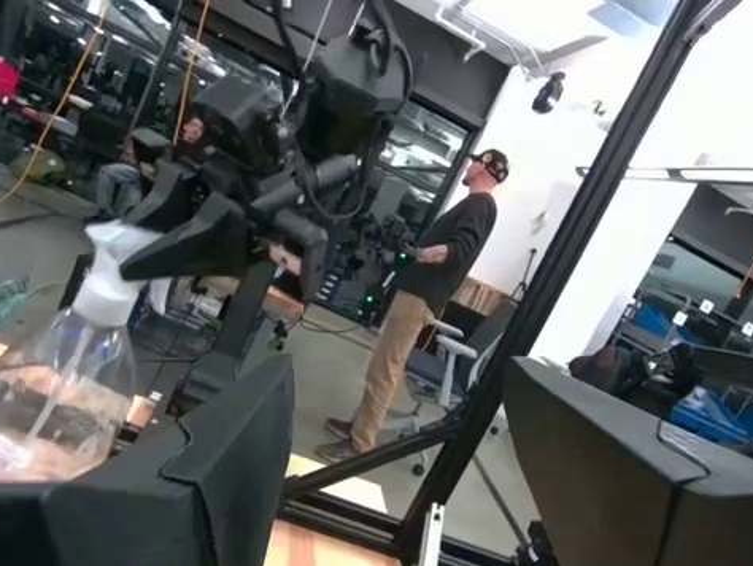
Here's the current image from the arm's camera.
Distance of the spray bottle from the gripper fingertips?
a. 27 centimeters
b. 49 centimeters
a. 27 centimeters
